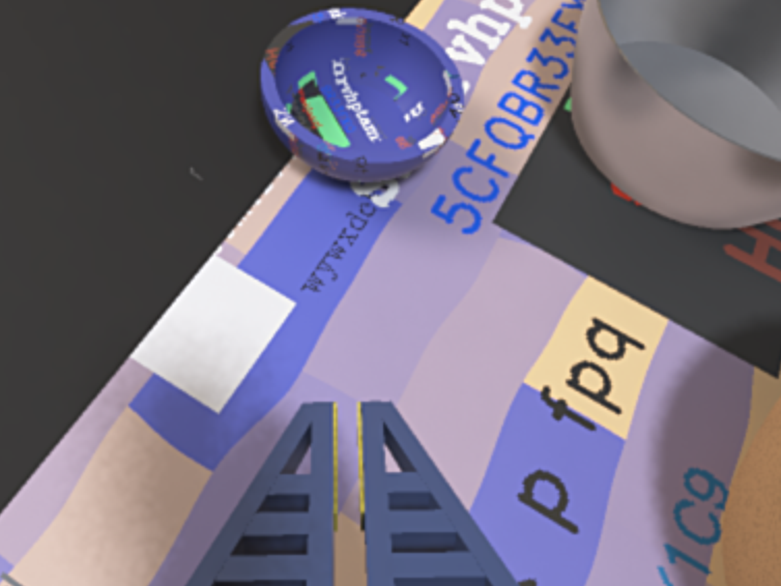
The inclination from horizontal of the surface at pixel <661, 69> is 0 degrees.
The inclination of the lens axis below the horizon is 61 degrees.
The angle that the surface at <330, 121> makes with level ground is 0 degrees.
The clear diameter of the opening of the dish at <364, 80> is 0.056 m.
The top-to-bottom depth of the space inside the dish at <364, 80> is 0.022 m.
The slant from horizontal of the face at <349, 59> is 58 degrees.
